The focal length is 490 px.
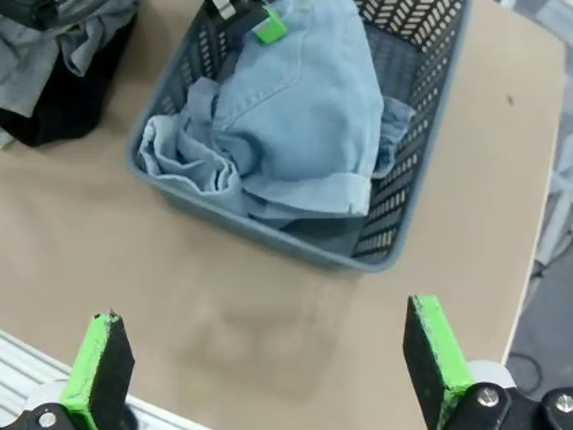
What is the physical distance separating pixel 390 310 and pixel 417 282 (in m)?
0.041

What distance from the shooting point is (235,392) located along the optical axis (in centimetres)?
44.6

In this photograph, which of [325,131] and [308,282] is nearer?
[325,131]

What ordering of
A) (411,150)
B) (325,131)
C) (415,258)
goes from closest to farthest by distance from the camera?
(325,131) → (411,150) → (415,258)

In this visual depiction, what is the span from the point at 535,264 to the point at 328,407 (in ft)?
4.009

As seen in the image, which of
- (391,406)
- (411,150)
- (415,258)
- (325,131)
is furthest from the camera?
(415,258)

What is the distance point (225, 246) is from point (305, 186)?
125 millimetres

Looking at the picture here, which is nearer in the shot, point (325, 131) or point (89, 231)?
point (325, 131)

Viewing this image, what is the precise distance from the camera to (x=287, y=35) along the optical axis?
0.388 meters

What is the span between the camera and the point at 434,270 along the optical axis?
0.489m

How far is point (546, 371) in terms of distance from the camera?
135.8cm

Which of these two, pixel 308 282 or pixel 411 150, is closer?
pixel 411 150

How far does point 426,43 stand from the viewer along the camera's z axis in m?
0.512

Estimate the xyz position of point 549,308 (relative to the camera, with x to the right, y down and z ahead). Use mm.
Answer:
(841, 299, 1402)

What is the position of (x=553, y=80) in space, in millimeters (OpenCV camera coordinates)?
(347, -173, 556)

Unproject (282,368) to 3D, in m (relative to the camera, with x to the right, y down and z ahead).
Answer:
(-0.004, 0.147, 0.455)

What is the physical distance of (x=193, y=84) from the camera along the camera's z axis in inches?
16.35

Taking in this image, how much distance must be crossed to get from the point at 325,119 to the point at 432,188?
193 mm

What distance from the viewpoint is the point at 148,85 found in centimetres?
49.9

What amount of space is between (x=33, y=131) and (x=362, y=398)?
0.423 metres

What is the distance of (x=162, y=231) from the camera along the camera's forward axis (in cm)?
47.0

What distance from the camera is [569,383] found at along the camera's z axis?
1352mm

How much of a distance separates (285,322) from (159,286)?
0.411 feet
